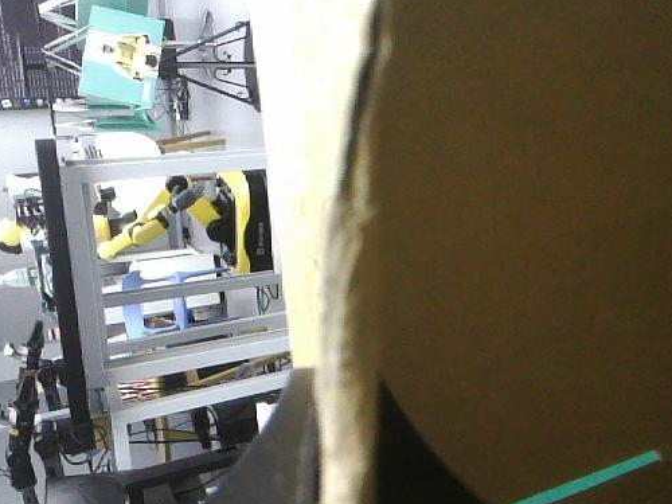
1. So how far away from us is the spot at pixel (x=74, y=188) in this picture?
Roughly 195.3 cm
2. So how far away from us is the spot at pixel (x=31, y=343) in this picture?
Roughly 280.5 cm
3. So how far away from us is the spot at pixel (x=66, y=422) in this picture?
Roughly 219.4 cm
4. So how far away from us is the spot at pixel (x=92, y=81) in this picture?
Roughly 335.2 cm
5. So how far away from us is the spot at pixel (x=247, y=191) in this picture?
Roughly 407.6 cm
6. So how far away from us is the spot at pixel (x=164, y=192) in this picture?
Roughly 481.1 cm
